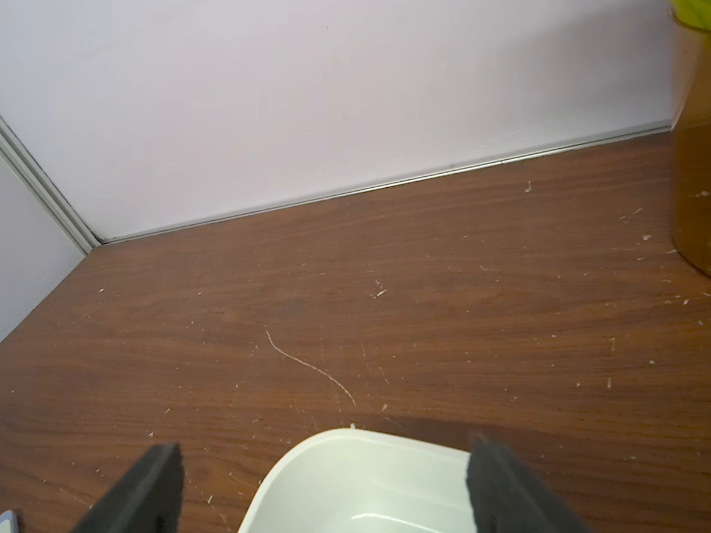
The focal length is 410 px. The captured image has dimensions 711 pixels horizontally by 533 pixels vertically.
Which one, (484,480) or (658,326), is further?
(658,326)

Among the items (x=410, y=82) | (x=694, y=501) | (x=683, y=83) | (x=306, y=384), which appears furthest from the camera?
(x=410, y=82)

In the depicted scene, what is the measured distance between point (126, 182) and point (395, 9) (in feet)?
1.740

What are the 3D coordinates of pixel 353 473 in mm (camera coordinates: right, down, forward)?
(-3, 113, 254)

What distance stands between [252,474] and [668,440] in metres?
0.268

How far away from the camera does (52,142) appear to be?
0.652 m

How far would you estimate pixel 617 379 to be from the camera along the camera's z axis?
11.36 inches

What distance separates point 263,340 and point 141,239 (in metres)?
0.498

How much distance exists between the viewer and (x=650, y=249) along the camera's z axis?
0.351m

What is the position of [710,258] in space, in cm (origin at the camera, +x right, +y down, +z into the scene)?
(24.1, -0.7, 31.4)

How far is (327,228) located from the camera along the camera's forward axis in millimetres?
551

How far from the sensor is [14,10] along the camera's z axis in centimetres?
50.5

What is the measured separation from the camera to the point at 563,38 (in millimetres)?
433

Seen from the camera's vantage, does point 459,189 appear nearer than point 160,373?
No

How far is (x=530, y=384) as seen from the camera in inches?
11.96

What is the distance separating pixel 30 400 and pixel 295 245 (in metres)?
0.396

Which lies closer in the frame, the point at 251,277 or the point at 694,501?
the point at 694,501

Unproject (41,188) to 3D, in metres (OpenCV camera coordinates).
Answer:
(-0.608, -0.140, 0.718)

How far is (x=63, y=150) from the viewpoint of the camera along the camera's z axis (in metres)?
0.659

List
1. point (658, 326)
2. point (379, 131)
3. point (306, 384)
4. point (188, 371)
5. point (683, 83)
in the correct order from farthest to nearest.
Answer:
point (379, 131) → point (188, 371) → point (306, 384) → point (658, 326) → point (683, 83)

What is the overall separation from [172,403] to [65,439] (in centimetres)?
13.8

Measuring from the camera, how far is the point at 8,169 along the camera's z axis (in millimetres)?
699
